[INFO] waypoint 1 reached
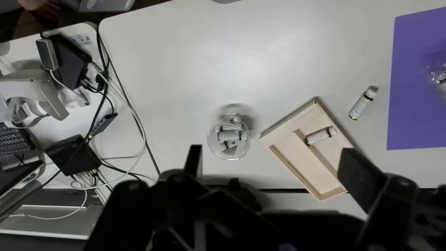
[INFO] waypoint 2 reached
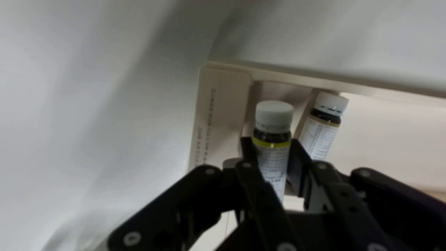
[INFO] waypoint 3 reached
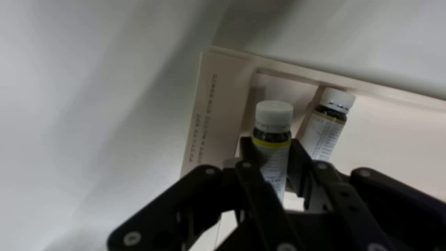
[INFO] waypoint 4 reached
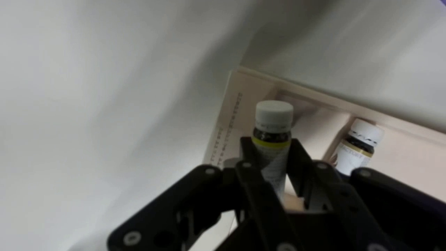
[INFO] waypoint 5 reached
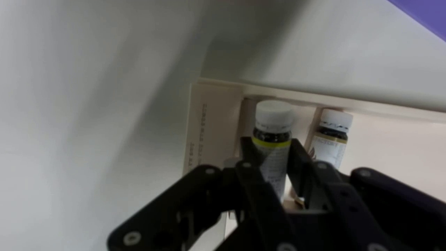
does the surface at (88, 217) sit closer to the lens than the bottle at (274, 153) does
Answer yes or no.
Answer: No
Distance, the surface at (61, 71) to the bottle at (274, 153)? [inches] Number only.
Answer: 6.5
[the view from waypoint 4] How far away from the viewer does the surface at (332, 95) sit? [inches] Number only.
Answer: 8.1
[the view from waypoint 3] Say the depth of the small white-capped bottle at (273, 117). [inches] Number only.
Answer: 5.9
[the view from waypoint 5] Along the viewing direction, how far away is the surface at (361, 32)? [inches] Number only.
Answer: 8.1
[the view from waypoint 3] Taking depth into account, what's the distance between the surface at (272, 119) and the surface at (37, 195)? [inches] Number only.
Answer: 7.8
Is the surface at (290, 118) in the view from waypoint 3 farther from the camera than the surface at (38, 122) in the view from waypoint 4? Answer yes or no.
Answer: No
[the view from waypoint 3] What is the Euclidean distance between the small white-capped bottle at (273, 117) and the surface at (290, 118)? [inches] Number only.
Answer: 0.5
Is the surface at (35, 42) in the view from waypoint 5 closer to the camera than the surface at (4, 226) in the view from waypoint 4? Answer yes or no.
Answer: Yes
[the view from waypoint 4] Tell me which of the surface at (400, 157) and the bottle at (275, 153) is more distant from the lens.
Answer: surface at (400, 157)
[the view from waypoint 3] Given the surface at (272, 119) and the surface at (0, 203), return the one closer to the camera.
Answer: surface at (272, 119)
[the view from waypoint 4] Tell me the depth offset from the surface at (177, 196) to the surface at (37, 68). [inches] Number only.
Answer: 4.2
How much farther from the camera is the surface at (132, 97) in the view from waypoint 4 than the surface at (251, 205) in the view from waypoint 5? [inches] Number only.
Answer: 4.8
